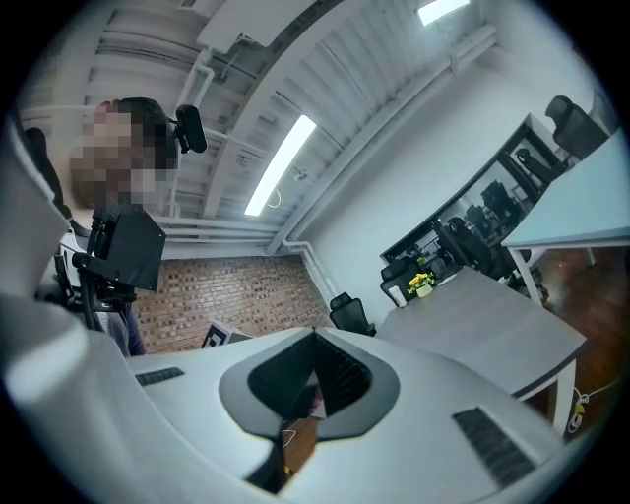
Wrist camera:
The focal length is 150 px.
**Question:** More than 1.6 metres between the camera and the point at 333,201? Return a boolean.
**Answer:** True

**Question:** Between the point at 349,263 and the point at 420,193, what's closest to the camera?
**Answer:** point at 420,193

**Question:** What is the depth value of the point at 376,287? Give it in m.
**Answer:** 2.09

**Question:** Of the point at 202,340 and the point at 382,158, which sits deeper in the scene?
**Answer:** point at 382,158

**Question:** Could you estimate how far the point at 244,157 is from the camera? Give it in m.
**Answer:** 1.51

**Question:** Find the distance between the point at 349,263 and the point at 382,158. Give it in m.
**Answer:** 1.76

